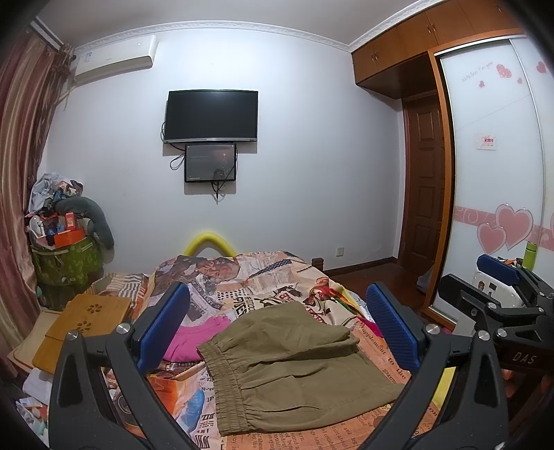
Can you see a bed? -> yes
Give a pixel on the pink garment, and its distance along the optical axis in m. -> <197, 339>, 0.55 m
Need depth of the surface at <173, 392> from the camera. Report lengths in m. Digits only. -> 0.35
